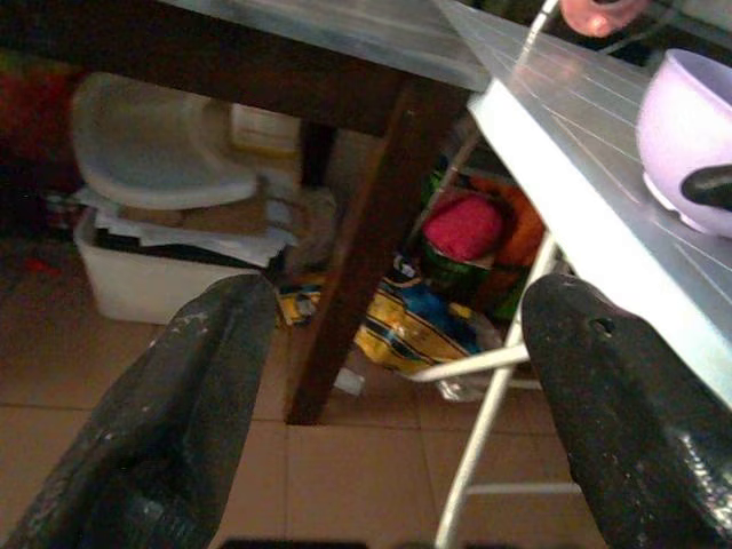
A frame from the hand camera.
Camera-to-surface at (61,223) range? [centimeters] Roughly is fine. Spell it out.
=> ninety-five centimetres
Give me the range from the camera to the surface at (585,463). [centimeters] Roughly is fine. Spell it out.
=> seven centimetres
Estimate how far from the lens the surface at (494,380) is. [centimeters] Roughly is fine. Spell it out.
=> seventy-one centimetres
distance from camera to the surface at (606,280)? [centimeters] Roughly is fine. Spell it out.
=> twenty-five centimetres
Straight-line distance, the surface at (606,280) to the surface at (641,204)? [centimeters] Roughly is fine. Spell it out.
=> six centimetres
